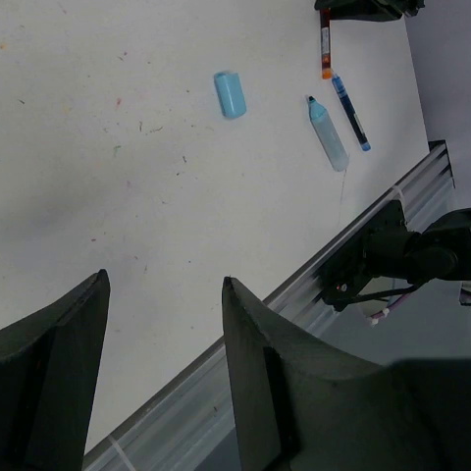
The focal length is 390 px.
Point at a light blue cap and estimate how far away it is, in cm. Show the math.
Position in the image: (227, 80)
Edges: (225, 72), (236, 117)
Apparent size = sqrt((236 - 225)**2 + (117 - 72)**2) = 46 px
Actual size ~ 4.3 cm
Depth = focal length * actual size / apparent size = 390 * 4.3 / 46 = 36.5 cm
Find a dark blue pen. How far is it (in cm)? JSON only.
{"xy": [338, 83], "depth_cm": 47.6}
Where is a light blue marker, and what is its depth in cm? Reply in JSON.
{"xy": [318, 115], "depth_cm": 45.1}
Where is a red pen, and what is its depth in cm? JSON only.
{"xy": [325, 14], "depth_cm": 45.3}
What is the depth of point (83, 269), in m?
0.313
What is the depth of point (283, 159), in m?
0.435
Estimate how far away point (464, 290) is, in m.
0.732
